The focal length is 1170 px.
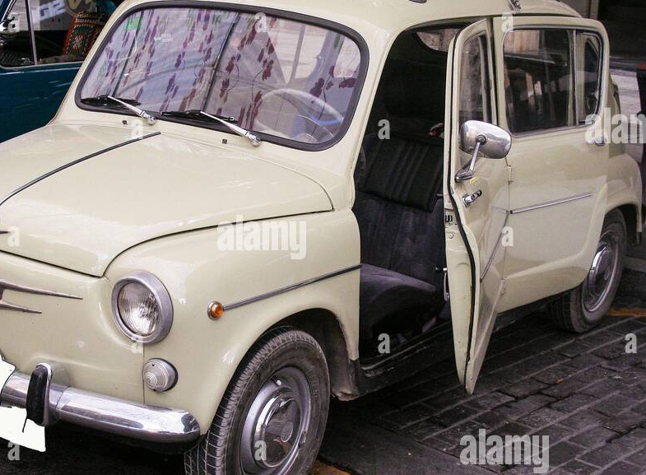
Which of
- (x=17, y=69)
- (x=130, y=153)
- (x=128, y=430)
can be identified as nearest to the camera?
(x=128, y=430)

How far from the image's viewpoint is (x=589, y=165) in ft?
20.5

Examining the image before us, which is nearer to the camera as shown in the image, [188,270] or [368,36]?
[188,270]

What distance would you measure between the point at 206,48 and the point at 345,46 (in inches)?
24.9

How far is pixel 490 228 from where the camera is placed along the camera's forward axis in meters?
5.22

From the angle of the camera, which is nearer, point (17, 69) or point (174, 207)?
point (174, 207)

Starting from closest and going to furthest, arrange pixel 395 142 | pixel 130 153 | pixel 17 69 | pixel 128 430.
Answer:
pixel 128 430 < pixel 130 153 < pixel 395 142 < pixel 17 69

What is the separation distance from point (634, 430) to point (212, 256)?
2.52m

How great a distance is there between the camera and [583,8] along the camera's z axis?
17.8 metres

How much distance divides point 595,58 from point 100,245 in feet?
11.7

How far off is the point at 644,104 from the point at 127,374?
592 centimetres

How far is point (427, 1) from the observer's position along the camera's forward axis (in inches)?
204

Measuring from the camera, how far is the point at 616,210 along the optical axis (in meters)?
6.88

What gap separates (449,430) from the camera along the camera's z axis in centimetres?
536

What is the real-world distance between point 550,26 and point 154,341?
123 inches

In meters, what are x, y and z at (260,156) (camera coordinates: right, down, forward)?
(-0.25, -0.33, 4.75)

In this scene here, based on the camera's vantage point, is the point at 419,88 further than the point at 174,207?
Yes

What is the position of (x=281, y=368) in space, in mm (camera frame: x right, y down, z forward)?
(-151, 481, 4274)

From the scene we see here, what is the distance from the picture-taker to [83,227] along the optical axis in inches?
159

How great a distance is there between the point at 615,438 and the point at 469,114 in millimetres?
1624

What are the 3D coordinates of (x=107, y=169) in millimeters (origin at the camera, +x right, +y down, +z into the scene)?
(-840, -267, 4520)

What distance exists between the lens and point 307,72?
493cm

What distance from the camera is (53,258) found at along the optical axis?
3995 mm
